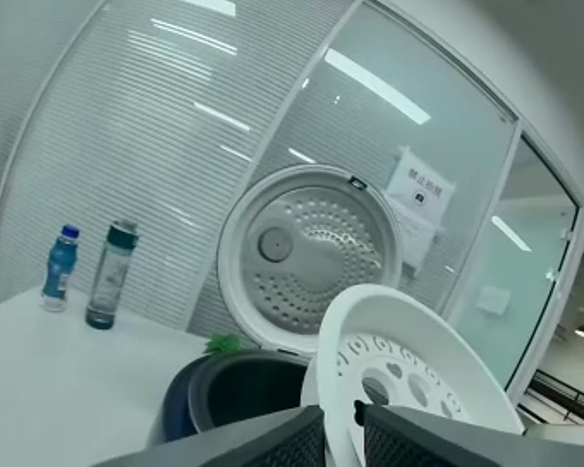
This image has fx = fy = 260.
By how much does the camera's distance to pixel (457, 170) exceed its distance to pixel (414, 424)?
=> 104.6 cm
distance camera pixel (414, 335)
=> 18.3 cm
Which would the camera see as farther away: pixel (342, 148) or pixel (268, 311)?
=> pixel (342, 148)
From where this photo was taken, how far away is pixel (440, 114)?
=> 110.8 cm
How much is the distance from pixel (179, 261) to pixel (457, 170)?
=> 131.3 cm
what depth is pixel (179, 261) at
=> 100.1 cm
